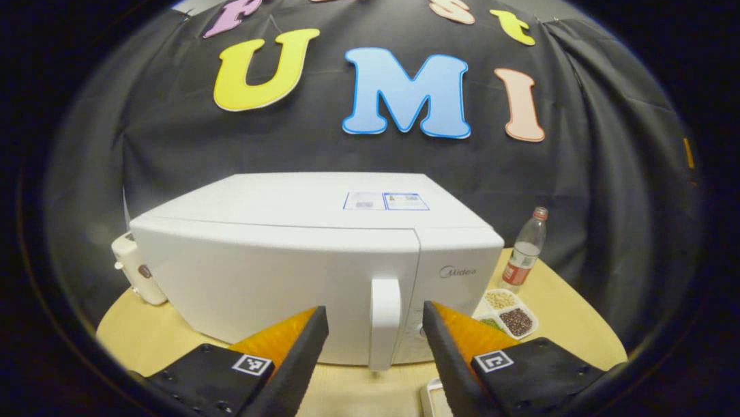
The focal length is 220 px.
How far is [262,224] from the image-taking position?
176 millimetres

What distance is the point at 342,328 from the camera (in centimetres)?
19.4

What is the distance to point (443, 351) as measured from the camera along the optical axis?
0.277 feet

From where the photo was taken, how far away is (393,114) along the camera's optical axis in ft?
1.75

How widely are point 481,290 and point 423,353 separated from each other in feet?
0.48

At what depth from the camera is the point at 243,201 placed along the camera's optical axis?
23.9 cm

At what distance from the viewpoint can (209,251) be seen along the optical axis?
0.16 metres

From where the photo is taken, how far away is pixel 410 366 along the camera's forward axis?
0.25 meters

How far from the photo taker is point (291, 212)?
20.7 cm

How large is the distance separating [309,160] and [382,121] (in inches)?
8.92

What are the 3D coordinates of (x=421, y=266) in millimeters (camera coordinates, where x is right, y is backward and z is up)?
(40, -160, -51)

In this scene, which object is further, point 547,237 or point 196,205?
point 547,237

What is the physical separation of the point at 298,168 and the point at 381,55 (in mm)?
443

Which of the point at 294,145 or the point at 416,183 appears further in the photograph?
the point at 294,145

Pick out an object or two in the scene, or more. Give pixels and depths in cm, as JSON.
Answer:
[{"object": "microwave handle", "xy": [385, 321], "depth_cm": 14.2}]

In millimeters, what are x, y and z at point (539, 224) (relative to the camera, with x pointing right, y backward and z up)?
(351, -349, -36)

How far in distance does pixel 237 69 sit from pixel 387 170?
0.60 m

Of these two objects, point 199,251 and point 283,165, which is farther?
point 283,165
